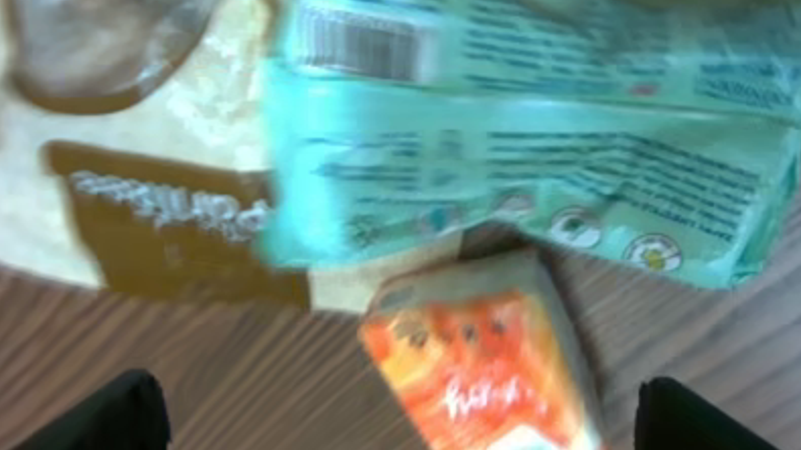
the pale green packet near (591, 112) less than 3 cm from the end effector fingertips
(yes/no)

no

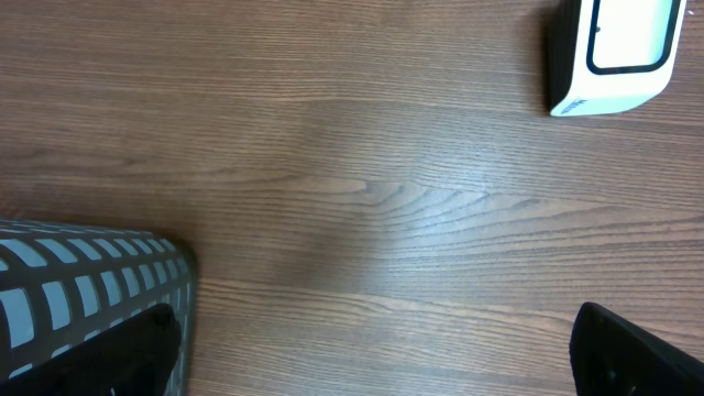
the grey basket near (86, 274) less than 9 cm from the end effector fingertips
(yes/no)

no

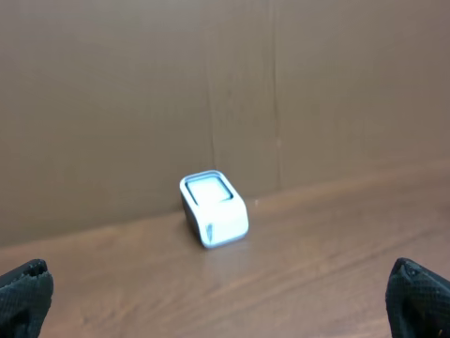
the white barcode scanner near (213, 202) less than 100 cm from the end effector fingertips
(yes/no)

yes

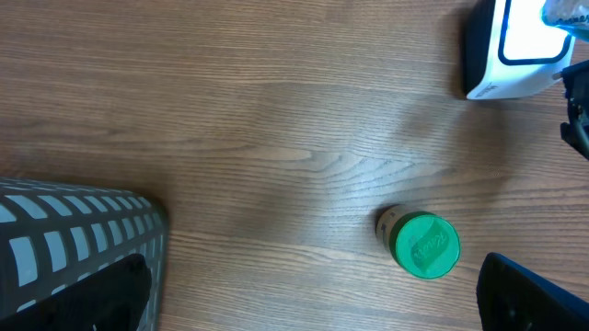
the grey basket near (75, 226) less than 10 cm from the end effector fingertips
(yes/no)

no

